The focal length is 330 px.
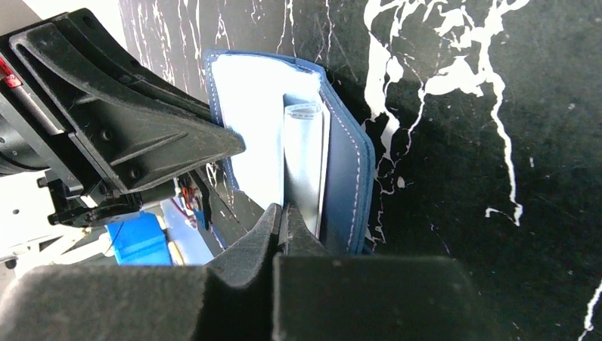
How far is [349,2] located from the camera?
12.8cm

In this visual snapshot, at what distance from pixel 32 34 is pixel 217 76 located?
87mm

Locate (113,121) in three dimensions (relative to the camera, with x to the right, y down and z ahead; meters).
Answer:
(-0.109, -0.029, 0.189)

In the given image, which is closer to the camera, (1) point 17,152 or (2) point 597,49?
(2) point 597,49

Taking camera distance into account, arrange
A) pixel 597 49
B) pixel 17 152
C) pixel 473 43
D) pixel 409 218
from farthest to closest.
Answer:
pixel 17 152, pixel 409 218, pixel 473 43, pixel 597 49

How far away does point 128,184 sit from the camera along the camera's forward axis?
204 millimetres

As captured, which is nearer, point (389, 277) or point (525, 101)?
point (389, 277)

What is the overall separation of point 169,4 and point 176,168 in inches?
7.52

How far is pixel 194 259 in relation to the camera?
588 mm

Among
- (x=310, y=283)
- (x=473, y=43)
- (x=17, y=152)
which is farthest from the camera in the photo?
(x=17, y=152)

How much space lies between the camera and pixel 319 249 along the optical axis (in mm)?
90

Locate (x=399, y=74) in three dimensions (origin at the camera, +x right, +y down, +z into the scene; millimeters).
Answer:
(35, -34, 118)

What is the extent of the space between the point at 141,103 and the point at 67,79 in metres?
0.04

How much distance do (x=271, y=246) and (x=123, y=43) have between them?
2.081 ft

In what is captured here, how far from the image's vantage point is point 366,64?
0.423 feet

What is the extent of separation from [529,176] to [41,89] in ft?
0.70

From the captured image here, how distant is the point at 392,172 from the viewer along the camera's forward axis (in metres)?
0.13

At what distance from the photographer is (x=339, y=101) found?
13.9 cm

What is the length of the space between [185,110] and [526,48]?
0.570ft

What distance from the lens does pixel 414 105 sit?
116mm

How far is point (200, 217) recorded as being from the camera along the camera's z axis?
0.43m

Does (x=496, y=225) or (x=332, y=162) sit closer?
(x=496, y=225)

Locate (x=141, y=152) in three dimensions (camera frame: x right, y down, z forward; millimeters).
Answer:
(-96, -11, 196)
